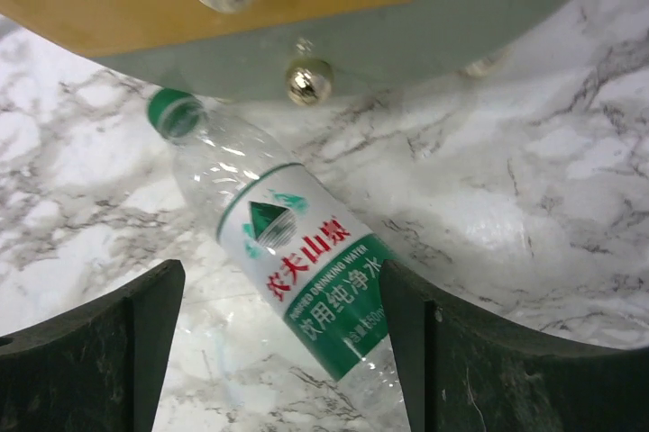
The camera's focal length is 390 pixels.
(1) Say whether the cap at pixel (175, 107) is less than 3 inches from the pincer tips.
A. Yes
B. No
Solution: B
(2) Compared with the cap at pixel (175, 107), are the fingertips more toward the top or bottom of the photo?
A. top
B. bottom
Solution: B
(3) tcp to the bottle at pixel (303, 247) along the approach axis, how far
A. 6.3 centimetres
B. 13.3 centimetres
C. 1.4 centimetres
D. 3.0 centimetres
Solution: C
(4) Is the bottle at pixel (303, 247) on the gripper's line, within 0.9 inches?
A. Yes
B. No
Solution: A
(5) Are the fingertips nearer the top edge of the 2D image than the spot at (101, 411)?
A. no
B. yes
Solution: B
